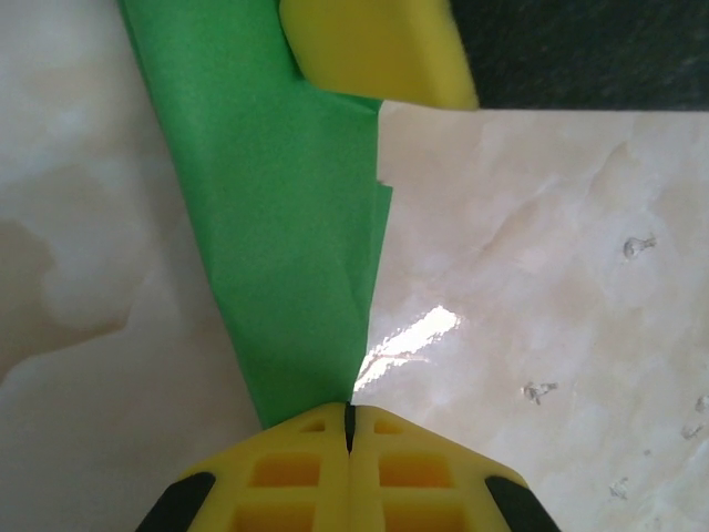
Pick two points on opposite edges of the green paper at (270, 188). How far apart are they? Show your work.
True size: about 3.9 cm
Opposite edges: (190, 215), (375, 154)
Size in pixels = sqrt((375 - 190)^2 + (215 - 154)^2) = 195 px
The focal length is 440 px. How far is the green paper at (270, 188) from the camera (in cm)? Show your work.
Distance from the camera = focal length * true size / size in pixels = 440 * 3.9 / 195 = 8.8 cm
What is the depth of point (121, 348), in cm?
7.8
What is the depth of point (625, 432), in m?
0.138
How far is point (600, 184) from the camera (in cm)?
12.1
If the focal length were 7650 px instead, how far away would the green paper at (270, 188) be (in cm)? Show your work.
Distance from the camera = focal length * true size / size in pixels = 7650 * 3.9 / 195 = 153.0 cm
